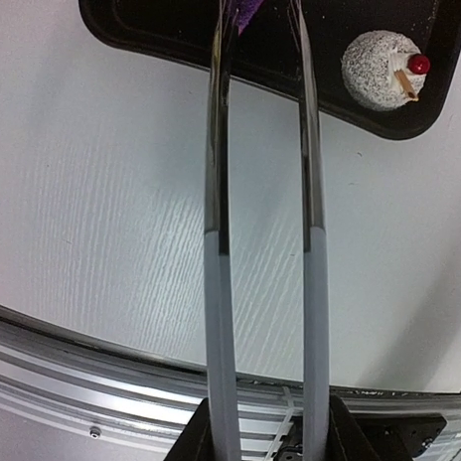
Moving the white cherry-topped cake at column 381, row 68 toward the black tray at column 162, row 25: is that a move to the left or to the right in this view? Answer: left
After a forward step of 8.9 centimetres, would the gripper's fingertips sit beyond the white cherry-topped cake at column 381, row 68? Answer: no
